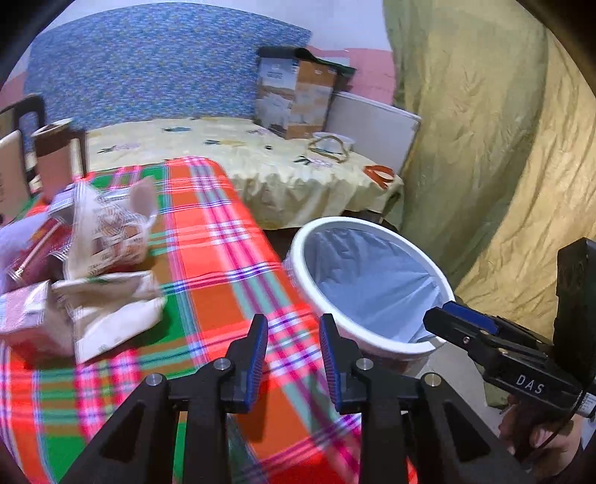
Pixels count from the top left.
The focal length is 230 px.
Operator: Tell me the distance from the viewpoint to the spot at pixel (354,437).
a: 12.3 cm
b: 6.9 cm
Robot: a: 12.3 cm
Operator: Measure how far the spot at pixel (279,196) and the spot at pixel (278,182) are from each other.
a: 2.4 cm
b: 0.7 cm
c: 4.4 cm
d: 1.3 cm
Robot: c: 4.4 cm
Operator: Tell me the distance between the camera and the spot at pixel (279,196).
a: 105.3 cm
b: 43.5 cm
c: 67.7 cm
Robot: c: 67.7 cm
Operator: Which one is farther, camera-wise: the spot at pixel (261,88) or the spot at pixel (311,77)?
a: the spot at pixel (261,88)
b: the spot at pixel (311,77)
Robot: a: the spot at pixel (261,88)
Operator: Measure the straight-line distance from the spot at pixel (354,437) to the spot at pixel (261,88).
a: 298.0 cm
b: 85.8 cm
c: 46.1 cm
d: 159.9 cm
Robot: d: 159.9 cm
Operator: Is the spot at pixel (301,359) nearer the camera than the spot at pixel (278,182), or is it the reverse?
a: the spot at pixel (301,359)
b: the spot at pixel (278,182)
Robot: a: the spot at pixel (301,359)
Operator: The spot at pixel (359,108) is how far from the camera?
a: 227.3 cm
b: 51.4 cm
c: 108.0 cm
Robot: c: 108.0 cm
